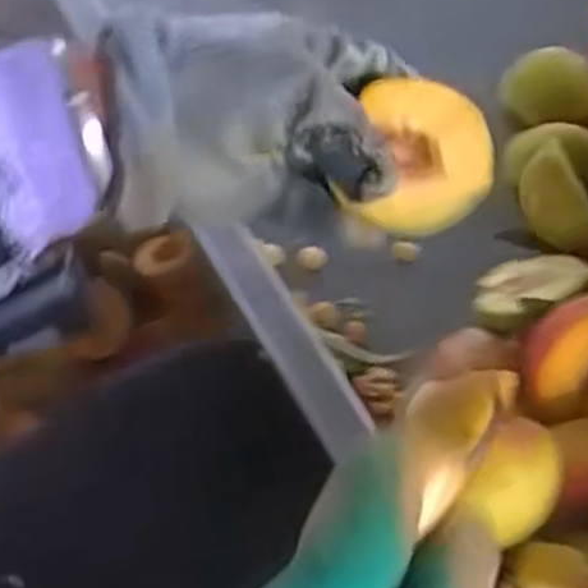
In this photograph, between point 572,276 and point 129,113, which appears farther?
point 572,276

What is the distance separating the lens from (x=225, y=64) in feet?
1.063

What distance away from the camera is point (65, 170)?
1.050ft

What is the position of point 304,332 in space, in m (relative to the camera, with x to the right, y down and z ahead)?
(0.005, 0.019, 0.436)

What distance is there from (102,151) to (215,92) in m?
0.047

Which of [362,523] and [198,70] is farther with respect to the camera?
[198,70]

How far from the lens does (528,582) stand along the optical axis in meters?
0.322

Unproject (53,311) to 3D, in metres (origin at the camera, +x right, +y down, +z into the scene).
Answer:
(-0.095, 0.007, 0.358)

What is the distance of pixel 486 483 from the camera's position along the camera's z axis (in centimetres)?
32.5

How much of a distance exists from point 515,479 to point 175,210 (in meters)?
0.162

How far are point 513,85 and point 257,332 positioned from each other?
0.259 meters

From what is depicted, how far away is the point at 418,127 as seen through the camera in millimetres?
375

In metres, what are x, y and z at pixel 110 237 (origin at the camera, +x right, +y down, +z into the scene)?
(-0.170, -0.053, 0.844)

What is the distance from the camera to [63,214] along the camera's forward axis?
1.080 ft

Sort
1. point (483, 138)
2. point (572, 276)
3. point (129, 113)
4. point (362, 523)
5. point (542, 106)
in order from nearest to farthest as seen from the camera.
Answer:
1. point (362, 523)
2. point (129, 113)
3. point (483, 138)
4. point (572, 276)
5. point (542, 106)

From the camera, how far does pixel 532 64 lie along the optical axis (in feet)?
1.811

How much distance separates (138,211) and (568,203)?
0.746ft

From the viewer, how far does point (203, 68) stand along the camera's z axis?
0.322 meters

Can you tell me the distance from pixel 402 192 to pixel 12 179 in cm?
15.6

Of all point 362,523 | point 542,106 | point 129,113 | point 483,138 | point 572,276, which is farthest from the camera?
point 542,106

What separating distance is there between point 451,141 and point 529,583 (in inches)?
6.91

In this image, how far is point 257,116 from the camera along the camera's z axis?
324 millimetres

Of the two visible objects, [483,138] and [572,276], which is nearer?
[483,138]
